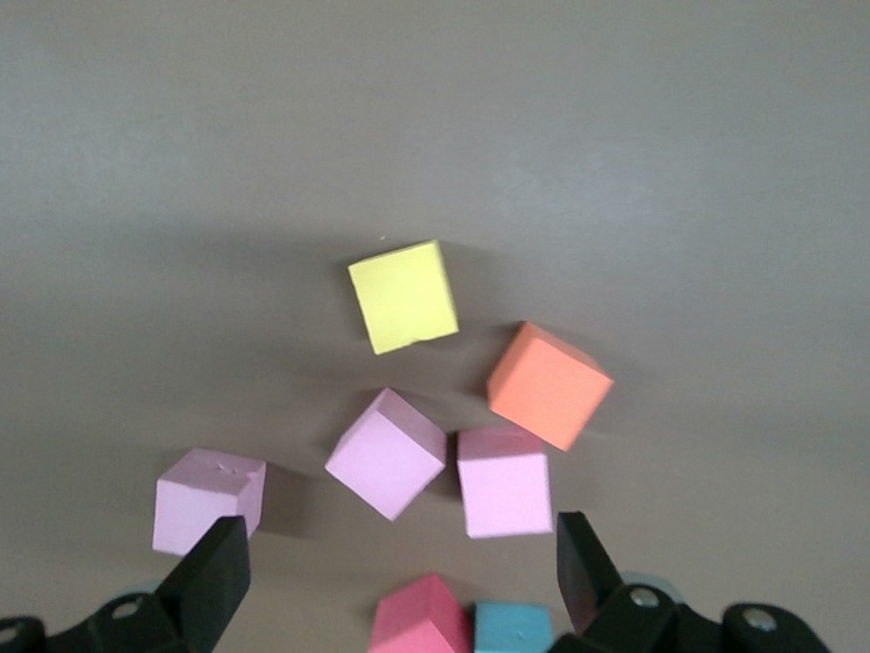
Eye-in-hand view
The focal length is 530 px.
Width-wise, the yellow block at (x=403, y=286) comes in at 6.0 cm.
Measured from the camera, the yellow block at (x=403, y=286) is 34.7 cm away.
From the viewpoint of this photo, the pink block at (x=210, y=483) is 39.3 cm away.
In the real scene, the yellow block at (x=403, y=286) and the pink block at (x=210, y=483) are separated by 21.1 cm, point to point.
